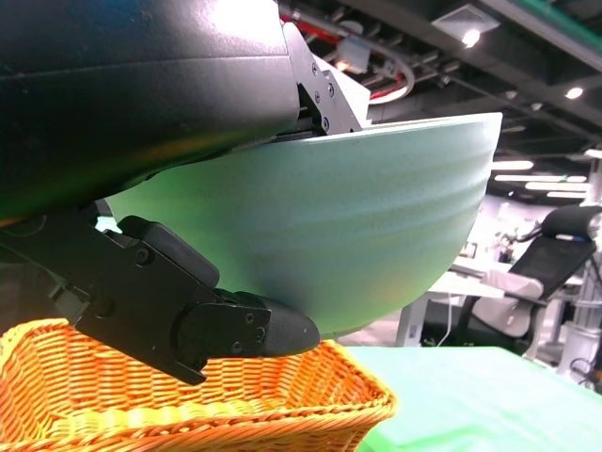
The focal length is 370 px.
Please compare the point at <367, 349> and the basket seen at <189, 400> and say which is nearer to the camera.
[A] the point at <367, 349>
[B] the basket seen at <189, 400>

B

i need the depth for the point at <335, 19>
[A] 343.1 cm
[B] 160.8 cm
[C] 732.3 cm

A

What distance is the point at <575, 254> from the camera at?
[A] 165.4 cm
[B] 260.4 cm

A

